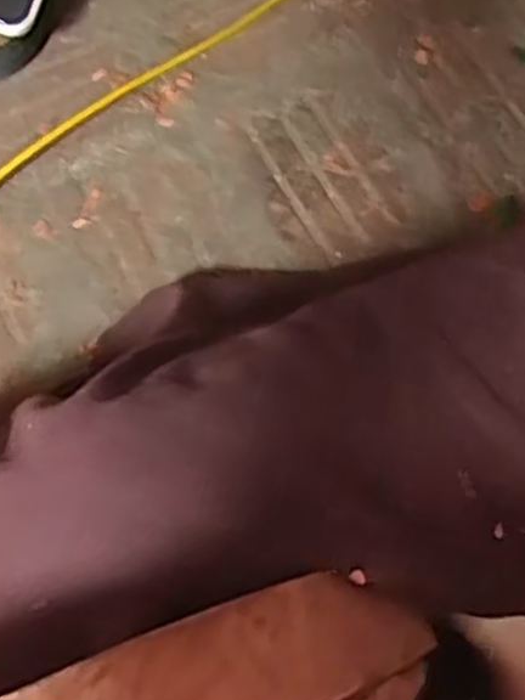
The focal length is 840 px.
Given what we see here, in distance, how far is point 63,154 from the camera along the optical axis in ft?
1.626

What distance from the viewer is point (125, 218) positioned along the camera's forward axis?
48.0 centimetres

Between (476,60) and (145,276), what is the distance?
0.798 ft

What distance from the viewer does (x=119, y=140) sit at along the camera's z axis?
0.495 m

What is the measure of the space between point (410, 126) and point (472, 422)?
28.4cm

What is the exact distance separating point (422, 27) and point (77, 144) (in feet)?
0.737

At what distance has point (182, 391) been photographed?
0.832 feet

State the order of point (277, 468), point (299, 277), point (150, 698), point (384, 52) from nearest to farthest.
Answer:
point (150, 698), point (277, 468), point (299, 277), point (384, 52)

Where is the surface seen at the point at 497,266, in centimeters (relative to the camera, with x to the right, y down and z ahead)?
(8.3, -2.9, 29.0)

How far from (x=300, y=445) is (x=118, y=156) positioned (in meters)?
0.305

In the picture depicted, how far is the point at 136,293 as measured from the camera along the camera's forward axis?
18.56 inches

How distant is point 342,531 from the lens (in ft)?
0.751

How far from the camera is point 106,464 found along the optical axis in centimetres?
24.0

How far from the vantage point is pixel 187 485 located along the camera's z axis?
9.28 inches

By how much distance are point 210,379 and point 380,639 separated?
0.284 feet

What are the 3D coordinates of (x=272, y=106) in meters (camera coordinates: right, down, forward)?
(0.006, -0.146, 0.495)

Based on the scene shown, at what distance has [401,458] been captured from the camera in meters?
0.240

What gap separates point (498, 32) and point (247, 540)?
1.319 ft

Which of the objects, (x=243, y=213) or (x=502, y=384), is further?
(x=243, y=213)

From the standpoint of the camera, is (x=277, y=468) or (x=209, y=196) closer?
(x=277, y=468)

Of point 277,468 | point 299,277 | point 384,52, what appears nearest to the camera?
point 277,468

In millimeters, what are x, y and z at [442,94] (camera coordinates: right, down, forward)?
(109, -155, 492)

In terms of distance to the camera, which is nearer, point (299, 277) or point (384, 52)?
point (299, 277)
